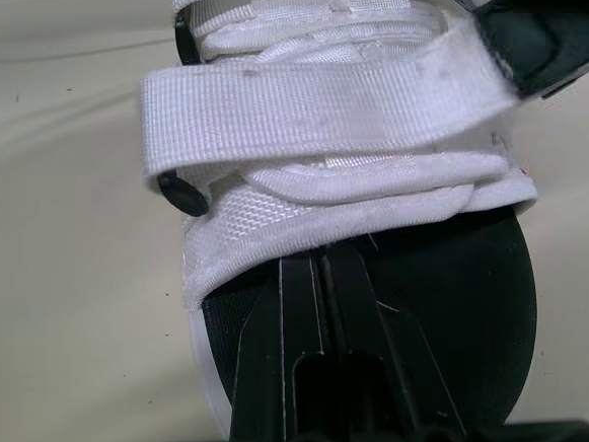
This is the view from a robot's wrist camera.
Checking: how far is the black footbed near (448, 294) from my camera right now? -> I'd say 9.6 cm.
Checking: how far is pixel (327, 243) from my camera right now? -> I'd say 8.1 cm.
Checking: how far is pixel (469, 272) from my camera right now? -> I'd say 9.9 cm.
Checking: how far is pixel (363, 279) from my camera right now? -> I'd say 7.1 cm.
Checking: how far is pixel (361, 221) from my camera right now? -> I'd say 8.2 cm.
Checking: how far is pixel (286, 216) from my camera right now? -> I'd say 8.2 cm.
